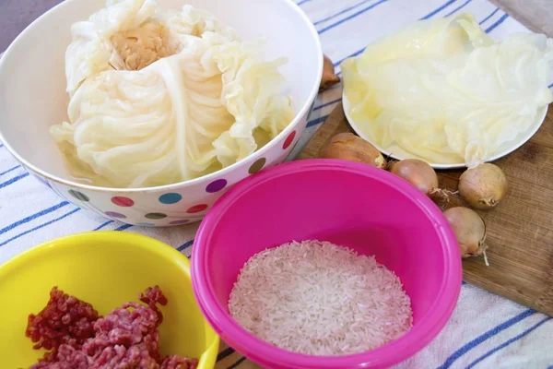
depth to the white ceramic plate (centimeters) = 78
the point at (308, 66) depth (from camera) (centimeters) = 76
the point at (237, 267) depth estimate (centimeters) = 70
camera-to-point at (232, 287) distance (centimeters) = 70
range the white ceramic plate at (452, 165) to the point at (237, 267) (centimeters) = 24
